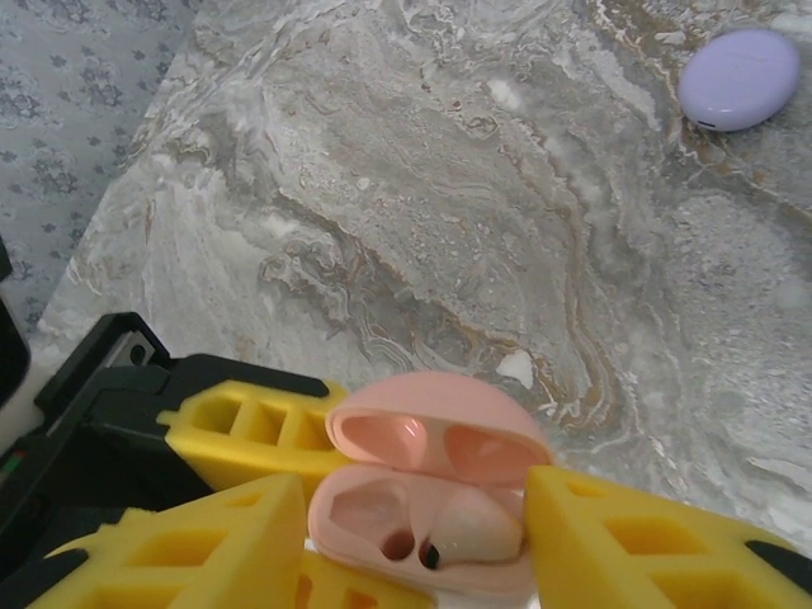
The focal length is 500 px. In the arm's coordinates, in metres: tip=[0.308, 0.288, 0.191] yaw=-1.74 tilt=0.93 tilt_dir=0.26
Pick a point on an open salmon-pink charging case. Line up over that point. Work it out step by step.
Open salmon-pink charging case: pixel (425, 489)
Where the gripper would land: (431, 492)
Error right in the image ≈ -0.001 m
Error up in the image ≈ 0.001 m
Image right, in the arm's axes = (cos(yaw), sin(yaw)) = (cos(-1.74), sin(-1.74)) = (-0.168, -0.986)
Image up, in the arm's axes = (-sin(yaw), cos(yaw)) = (0.986, -0.168)
Move = error right × image right + error up × image up = -0.001 × (-0.168, -0.986) + 0.001 × (0.986, -0.168) = (0.001, 0.001) m
Goal = tip + move = (0.308, 0.288) + (0.001, 0.001) = (0.309, 0.289) m
Distance to move = √(0.001² + 0.001²) = 0.001 m
Lined up before moving (within 0.02 m)? 0.001 < 0.02, so yes
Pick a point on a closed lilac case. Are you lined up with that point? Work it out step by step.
Closed lilac case: pixel (740, 79)
Where the gripper would land: (431, 492)
Error right in the image ≈ 0.101 m
Error up in the image ≈ 0.181 m
Image right, in the arm's axes = (cos(yaw), sin(yaw)) = (cos(-1.74), sin(-1.74)) = (-0.168, -0.986)
Image up, in the arm's axes = (-sin(yaw), cos(yaw)) = (0.986, -0.168)
Move = error right × image right + error up × image up = 0.101 × (-0.168, -0.986) + 0.181 × (0.986, -0.168) = (0.161, -0.130) m
Goal = tip + move = (0.308, 0.288) + (0.161, -0.130) = (0.469, 0.158) m
Distance to move = √(0.161² + (-0.130)²) = 0.207 m
Lined up (within 0.02 m)? 0.207 ≥ 0.02, so no
